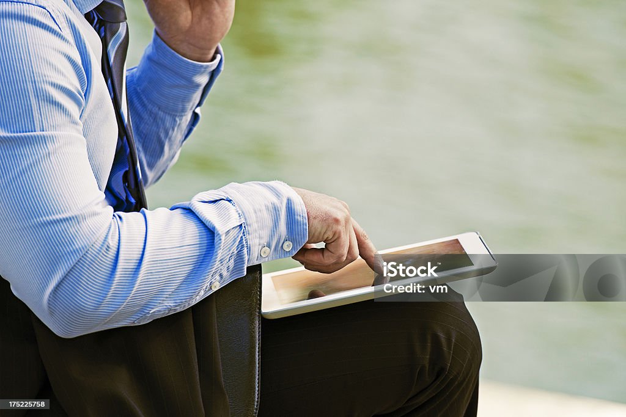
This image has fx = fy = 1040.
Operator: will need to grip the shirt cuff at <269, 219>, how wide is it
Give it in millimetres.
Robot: roughly 78 millimetres
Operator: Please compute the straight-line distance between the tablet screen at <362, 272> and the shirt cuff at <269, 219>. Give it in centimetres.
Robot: roughly 17.8 centimetres
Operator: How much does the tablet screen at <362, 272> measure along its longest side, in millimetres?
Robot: roughly 200 millimetres
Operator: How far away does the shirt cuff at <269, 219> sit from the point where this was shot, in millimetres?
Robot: roughly 948 millimetres
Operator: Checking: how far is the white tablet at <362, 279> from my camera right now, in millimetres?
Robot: roughly 1075 millimetres
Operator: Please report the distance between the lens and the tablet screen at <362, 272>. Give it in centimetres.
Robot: roughly 108.9 centimetres
